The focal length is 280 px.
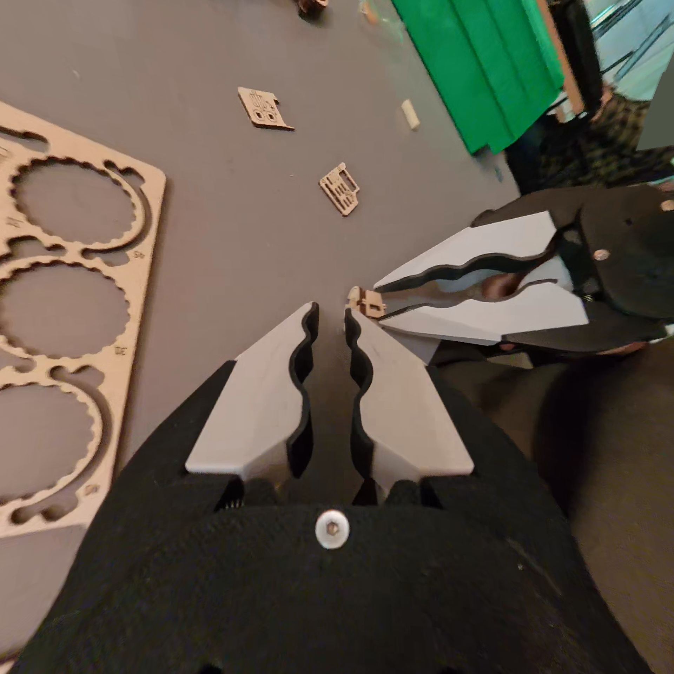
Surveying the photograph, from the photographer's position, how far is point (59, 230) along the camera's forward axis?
0.330ft

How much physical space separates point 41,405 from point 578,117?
6.147ft

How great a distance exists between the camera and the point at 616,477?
0.161 meters

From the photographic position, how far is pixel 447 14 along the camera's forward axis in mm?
319

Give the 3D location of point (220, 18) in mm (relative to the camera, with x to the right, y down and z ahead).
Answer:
(-70, -190, 169)

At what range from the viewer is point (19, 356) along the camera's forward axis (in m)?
0.086

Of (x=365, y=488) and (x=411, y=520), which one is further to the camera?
(x=365, y=488)

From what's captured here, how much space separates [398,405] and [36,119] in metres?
0.160

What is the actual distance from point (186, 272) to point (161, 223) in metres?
0.023

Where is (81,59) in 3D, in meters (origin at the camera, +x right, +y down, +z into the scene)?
(-0.106, -0.115, 0.117)

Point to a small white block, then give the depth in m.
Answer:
[410,114], 0.288 m

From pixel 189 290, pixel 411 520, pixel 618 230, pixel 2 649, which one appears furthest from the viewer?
pixel 618 230

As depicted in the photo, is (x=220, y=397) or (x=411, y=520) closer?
(x=411, y=520)

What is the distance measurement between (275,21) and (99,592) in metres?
0.305

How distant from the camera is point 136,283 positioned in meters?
0.109

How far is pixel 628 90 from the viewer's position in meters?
4.023

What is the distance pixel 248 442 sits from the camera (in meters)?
0.069

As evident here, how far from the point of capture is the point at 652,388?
0.196m
